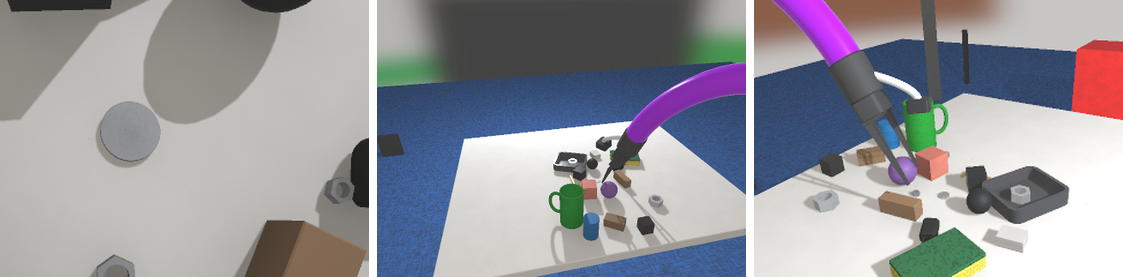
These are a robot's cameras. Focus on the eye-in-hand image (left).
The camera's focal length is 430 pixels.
> Is the camera more than 250 mm away from point (24, 18)? (yes/no)
No
> Is the camera more than 200 mm away from point (224, 234)? (yes/no)
No
> Is the camera more than 300 mm away from the coin at pixel (129, 130)? (yes/no)
No
> Is the camera more than 66 mm away from point (120, 76)? (yes/no)
Yes
> Is the camera more than 93 mm away from point (242, 7)? (yes/no)
Yes
> Is the camera more than 340 mm away from point (218, 72)? (yes/no)
No
> Pick the farther one: point (8, 232) or point (361, 27).
Point (361, 27)
